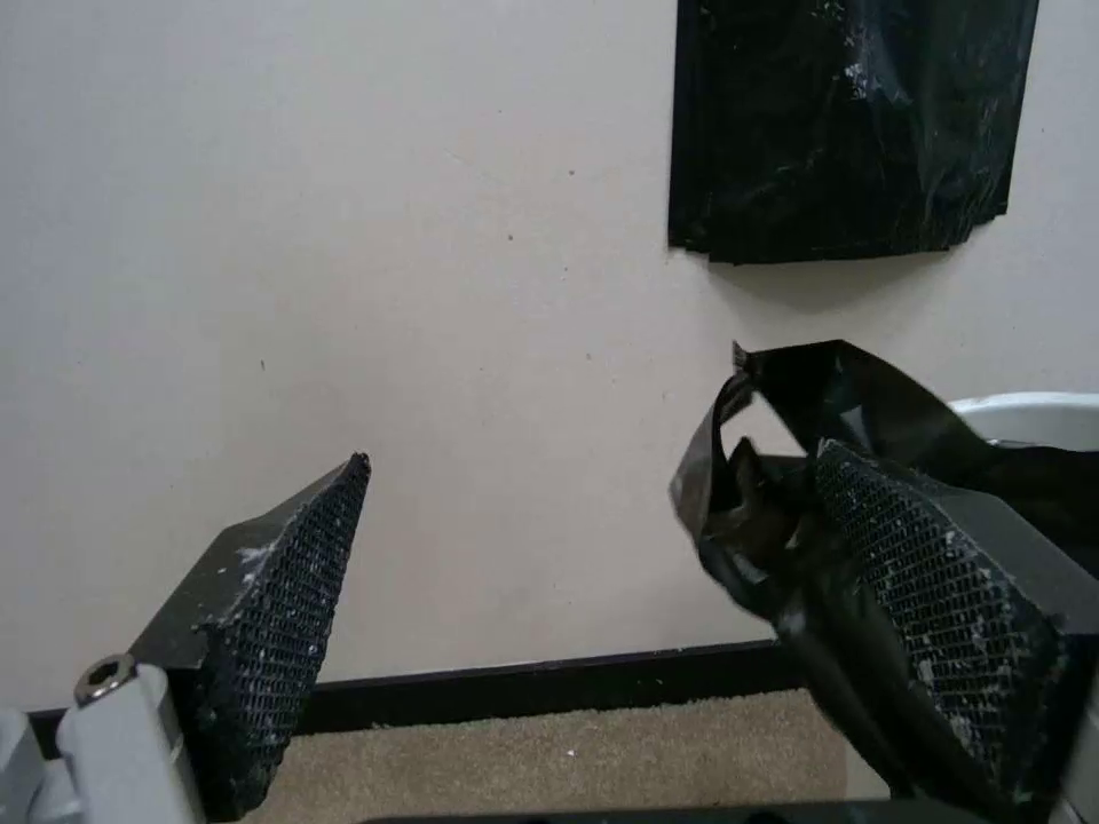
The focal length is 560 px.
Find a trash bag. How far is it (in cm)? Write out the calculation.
Location: (845, 127)
Endpoints: (673, 131), (1017, 131)
Span in pixels = 1017 - 673 = 344 px
Actual span ≈ 31.3 cm
Distance = focal length * actual span / span in pixels = 560 * 31.3 / 344 = 51.0 cm
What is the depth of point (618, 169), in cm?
52.3
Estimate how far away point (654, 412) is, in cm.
58.4
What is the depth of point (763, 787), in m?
0.574
